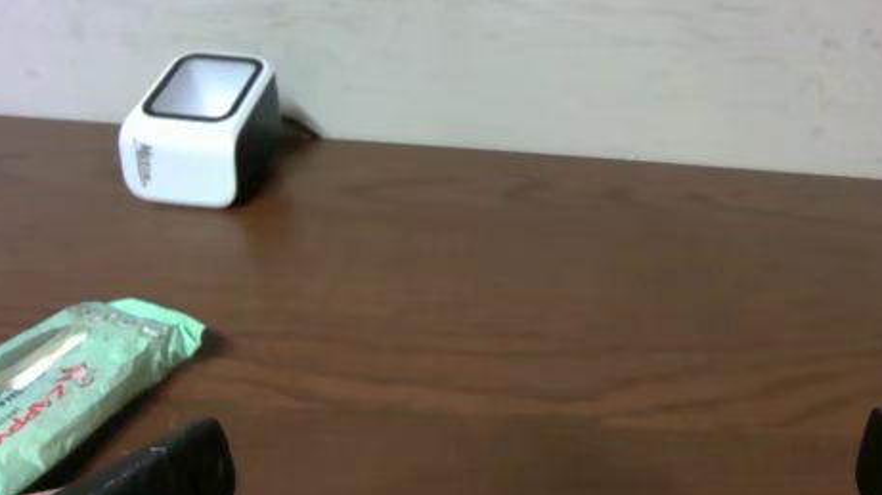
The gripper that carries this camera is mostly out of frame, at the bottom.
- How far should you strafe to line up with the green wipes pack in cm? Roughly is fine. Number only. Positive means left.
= +22
